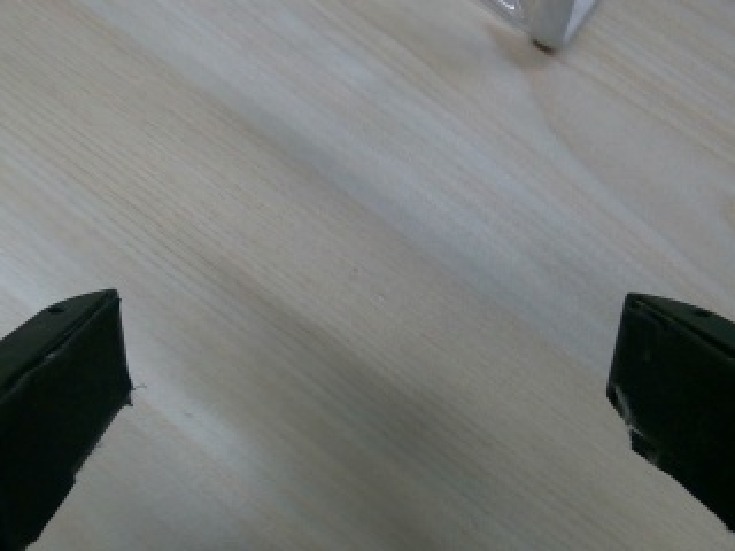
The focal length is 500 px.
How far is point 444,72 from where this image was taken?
15.7 centimetres

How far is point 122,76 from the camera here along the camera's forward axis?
149 mm

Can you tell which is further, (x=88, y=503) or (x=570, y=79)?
(x=570, y=79)

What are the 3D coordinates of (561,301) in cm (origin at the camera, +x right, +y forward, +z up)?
(5.6, 15.0, -0.8)

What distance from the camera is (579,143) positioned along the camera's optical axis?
157 millimetres

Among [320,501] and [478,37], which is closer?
[320,501]

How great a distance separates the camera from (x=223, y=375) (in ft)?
0.461

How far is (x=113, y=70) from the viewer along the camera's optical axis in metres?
0.149

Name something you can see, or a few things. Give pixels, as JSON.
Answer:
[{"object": "pouch", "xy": [550, 17]}]

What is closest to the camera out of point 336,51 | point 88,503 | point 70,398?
point 70,398

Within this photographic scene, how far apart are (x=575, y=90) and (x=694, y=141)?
39 millimetres

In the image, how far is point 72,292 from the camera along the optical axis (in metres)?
0.140

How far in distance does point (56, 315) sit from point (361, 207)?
0.303ft

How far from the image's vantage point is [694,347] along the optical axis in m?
0.077

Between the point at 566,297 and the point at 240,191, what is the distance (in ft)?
0.330

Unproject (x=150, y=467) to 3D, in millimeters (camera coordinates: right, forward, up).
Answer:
(-61, 136, -54)

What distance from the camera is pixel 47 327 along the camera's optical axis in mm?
70

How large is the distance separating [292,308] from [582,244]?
8.7 centimetres
